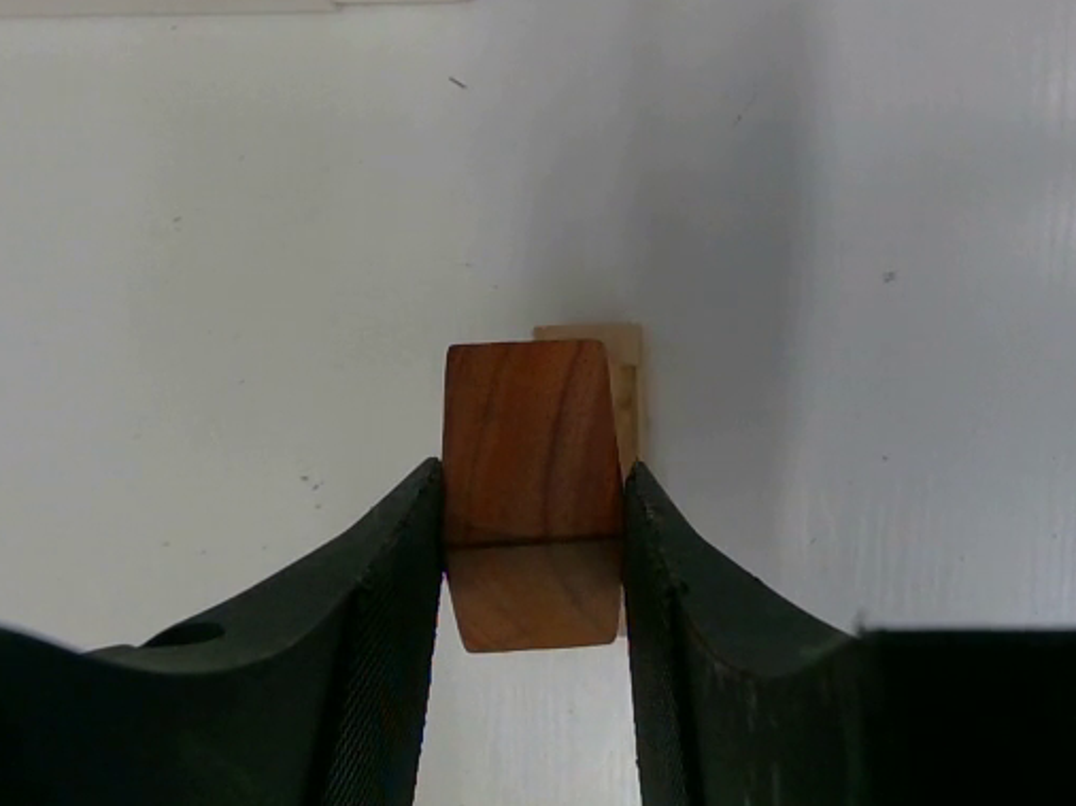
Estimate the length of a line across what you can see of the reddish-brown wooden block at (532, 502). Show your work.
Actual size ~ 5.6 cm
Edges: (529, 344), (536, 648)
Size in the image = sqrt((536 - 529)**2 + (648 - 344)**2) = 304 px
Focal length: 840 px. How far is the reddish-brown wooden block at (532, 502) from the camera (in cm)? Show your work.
Distance from the camera = focal length * actual size / size in the image = 840 * 5.6 / 304 = 15.5 cm
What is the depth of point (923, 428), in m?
0.267
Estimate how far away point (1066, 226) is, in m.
0.261
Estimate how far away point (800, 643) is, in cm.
7.4
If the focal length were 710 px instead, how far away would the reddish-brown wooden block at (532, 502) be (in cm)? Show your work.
Distance from the camera = focal length * actual size / size in the image = 710 * 5.6 / 304 = 13.1 cm
